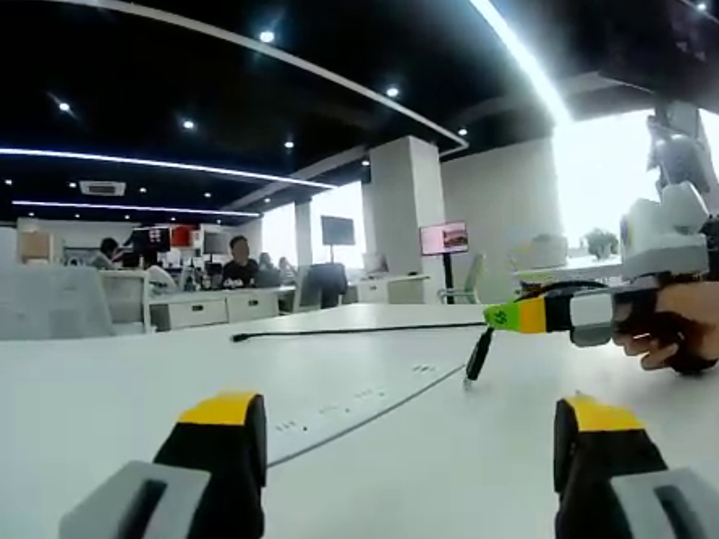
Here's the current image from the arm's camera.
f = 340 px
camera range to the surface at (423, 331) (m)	0.58
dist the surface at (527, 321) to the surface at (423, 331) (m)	0.36
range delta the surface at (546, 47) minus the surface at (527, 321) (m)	2.22
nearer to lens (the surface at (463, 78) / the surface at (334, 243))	surface at (463, 78)
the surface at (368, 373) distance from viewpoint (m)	0.37
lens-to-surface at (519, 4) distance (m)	1.93
